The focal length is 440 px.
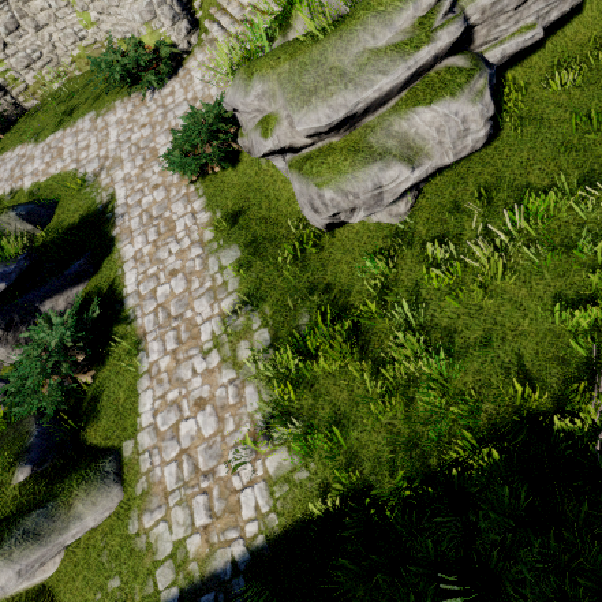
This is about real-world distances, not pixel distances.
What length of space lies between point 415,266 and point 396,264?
34 cm

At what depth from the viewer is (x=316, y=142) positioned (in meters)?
6.52

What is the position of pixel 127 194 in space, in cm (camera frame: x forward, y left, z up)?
(1052, 393, 250)

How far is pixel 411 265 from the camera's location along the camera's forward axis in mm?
6568

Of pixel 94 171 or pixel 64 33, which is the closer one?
pixel 94 171

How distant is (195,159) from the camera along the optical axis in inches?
350

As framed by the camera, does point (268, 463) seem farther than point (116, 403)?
No

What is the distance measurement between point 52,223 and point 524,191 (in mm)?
10558

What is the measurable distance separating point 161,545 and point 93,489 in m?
1.36

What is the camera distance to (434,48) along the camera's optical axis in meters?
5.55

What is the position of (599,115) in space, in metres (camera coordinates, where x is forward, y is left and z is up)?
(5.83, -4.45, 2.76)

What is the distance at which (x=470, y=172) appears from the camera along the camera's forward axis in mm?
6934

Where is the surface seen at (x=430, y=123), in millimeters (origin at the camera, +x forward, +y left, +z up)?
(5852, -1846, 2521)

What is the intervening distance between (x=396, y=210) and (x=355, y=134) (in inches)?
58.4

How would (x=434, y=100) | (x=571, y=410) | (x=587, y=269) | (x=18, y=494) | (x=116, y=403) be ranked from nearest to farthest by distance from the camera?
(x=571, y=410)
(x=587, y=269)
(x=434, y=100)
(x=18, y=494)
(x=116, y=403)

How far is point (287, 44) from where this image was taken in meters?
6.56

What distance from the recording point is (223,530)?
582cm

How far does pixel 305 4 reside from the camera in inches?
259

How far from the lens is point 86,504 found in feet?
21.7

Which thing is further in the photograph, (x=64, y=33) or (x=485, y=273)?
(x=64, y=33)

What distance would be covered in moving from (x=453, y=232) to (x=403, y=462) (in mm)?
3425

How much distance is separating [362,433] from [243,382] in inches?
78.7

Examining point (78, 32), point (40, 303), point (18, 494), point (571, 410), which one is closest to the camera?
point (571, 410)
